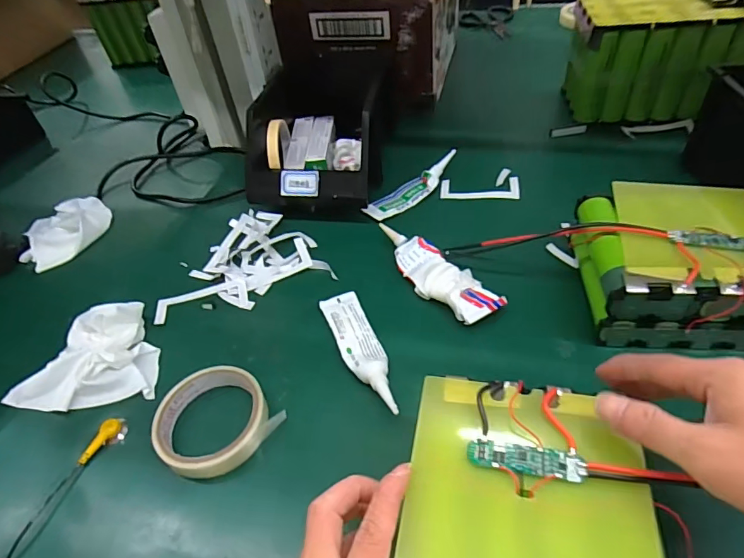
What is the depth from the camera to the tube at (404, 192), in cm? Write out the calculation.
Edge pixels: (364, 213), (456, 152)
True size parallel to the image plane ≈ 14.6 cm
Size in the image = √((456 − 364)² + (213 − 152)²) = 110 px
Focal length ≈ 470 px
Distance = focal length × true size / size in the image = 470 × 14.6 / 110 = 62.4 cm
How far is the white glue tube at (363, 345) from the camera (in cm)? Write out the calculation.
Edge pixels: (336, 296), (395, 415)
True size parallel to the image plane ≈ 12.5 cm
Size in the image = √((395 − 336)² + (415 − 296)²) = 133 px
Distance = focal length × true size / size in the image = 470 × 12.5 / 133 = 44.2 cm
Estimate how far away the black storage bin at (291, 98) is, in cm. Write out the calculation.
Edge pixels: (331, 52), (331, 213)
True size parallel to the image plane ≈ 22.2 cm
Size in the image = 213 − 52 = 161 px
Distance = focal length × true size / size in the image = 470 × 22.2 / 161 = 64.8 cm
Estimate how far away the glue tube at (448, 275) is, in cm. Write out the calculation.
Edge pixels: (379, 223), (502, 307)
True size parallel to the image plane ≈ 15.8 cm
Size in the image = √((502 − 379)² + (307 − 223)²) = 149 px
Distance = focal length × true size / size in the image = 470 × 15.8 / 149 = 49.8 cm
